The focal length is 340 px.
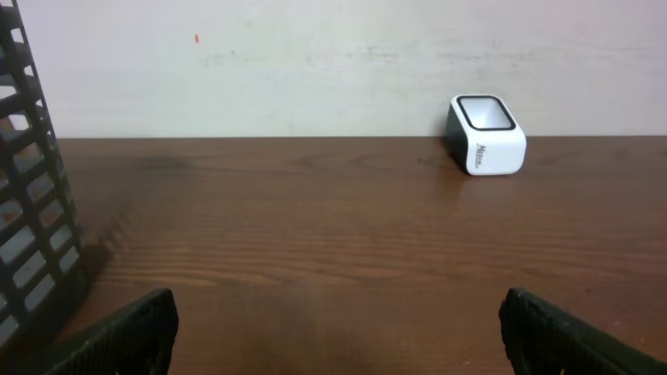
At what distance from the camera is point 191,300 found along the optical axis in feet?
0.991

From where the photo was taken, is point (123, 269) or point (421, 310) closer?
point (421, 310)

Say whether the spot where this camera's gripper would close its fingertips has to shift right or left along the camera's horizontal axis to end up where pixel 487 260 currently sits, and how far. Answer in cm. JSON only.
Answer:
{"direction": "right", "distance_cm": 15.7}

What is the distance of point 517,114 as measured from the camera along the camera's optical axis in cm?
60.5

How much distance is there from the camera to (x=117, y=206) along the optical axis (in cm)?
42.3

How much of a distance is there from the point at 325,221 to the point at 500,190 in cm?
25.1

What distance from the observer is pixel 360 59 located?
1.784 feet

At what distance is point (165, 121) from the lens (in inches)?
23.17

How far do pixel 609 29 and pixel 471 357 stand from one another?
22.86 inches

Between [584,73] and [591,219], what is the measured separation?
0.303 metres

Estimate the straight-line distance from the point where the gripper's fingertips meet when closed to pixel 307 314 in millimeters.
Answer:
212

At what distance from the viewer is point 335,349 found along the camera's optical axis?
0.265 meters

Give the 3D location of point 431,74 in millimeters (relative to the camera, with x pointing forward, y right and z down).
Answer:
(561, 159, -189)

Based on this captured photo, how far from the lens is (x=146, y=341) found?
8.5 cm

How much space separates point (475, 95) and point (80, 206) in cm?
57.9

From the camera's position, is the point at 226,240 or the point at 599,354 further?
the point at 226,240

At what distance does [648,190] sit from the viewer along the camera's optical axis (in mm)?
471

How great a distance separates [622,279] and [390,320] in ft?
0.788

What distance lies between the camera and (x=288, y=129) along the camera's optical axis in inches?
23.69

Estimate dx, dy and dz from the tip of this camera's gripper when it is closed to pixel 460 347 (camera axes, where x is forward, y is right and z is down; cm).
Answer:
(17.2, 9.9, 9.3)

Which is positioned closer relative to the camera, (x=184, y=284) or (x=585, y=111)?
(x=184, y=284)

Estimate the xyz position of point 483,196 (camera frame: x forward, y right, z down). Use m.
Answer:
(0.452, 0.196, 0.011)

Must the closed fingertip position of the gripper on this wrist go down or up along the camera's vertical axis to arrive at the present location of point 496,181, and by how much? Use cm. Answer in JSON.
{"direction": "up", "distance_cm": 4.3}

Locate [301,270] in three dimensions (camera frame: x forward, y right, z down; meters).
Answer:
(0.336, -0.035, 0.081)

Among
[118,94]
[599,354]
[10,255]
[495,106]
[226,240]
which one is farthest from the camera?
[118,94]

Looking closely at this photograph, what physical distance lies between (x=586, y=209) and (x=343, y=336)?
14.22 inches

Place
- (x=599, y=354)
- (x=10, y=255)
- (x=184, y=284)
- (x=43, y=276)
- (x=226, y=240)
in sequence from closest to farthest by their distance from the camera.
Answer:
(x=599, y=354) < (x=10, y=255) < (x=43, y=276) < (x=184, y=284) < (x=226, y=240)
